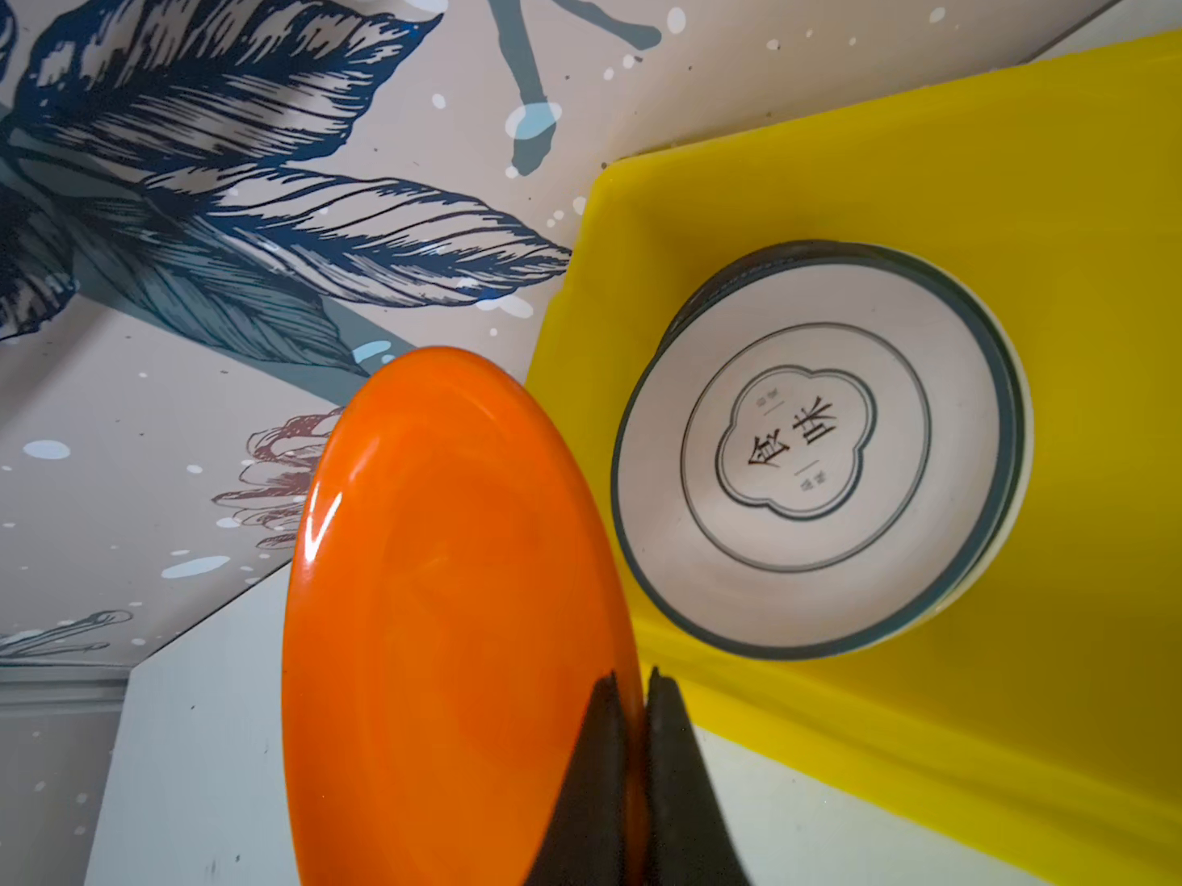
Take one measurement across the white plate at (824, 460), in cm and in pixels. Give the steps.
Physical span ≈ 17.6 cm
Opposite edges: (727, 649), (921, 261)
Span in pixels = √((921 - 727)² + (649 - 261)²) = 434 px
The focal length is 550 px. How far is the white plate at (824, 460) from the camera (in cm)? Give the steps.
Depth = focal length × physical span / span in pixels = 550 × 17.6 / 434 = 22.3 cm
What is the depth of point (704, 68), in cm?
29.1
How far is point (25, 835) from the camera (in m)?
0.560
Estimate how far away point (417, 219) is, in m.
0.319
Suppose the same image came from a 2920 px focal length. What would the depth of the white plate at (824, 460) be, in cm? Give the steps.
Depth = focal length × physical span / span in pixels = 2920 × 17.6 / 434 = 118.4 cm
